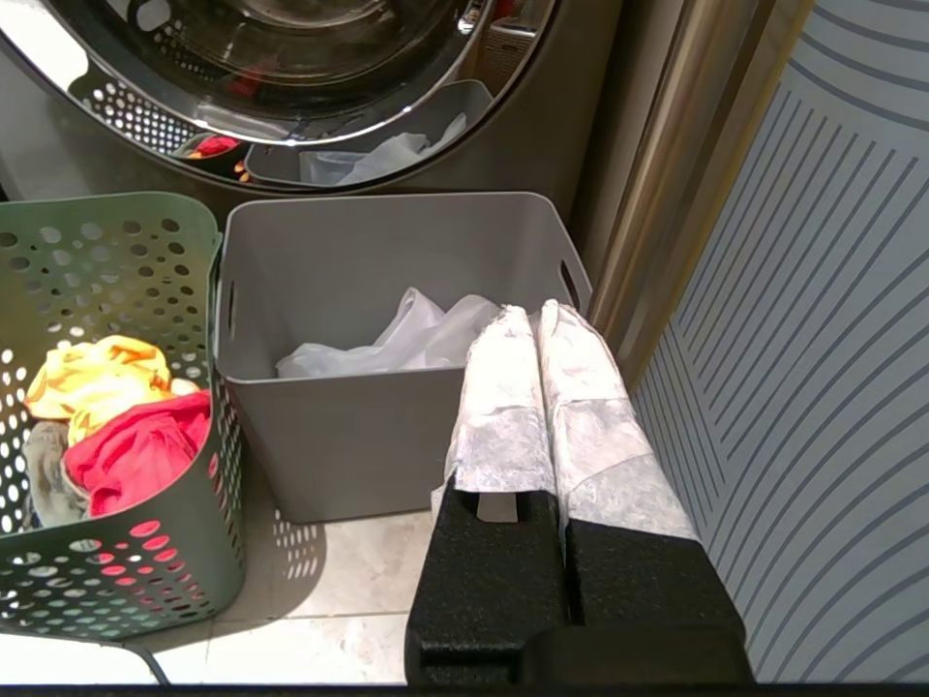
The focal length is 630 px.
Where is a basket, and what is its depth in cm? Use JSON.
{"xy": [22, 279], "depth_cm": 65.9}
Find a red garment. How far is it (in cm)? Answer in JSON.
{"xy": [130, 458], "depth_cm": 57.5}
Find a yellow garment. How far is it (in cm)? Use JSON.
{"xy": [108, 376], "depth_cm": 68.9}
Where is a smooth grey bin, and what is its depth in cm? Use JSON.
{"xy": [323, 262], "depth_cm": 74.0}
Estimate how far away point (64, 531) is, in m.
0.42
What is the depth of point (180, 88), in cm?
61.4
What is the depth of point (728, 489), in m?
0.34
